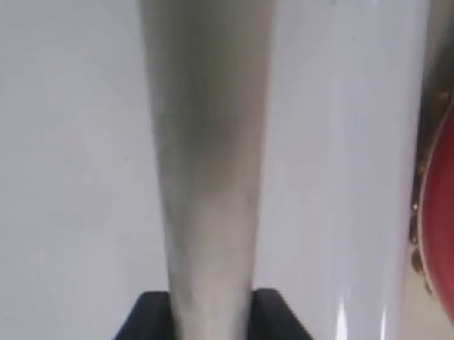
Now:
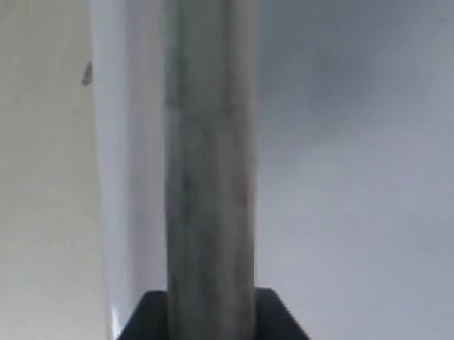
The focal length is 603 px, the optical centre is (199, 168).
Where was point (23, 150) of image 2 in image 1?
out of view
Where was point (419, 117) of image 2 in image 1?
out of view
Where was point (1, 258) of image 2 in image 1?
out of view
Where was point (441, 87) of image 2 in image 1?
out of view
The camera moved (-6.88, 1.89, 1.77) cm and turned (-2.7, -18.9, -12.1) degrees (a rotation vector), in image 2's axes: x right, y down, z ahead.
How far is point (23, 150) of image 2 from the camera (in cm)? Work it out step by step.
Same point in image 1: out of view, so can't triangulate
Depth by eye ≈ 13.9 cm
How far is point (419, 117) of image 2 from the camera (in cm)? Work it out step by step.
Same point in image 1: out of view, so can't triangulate
Depth by eye ≈ 13.3 cm
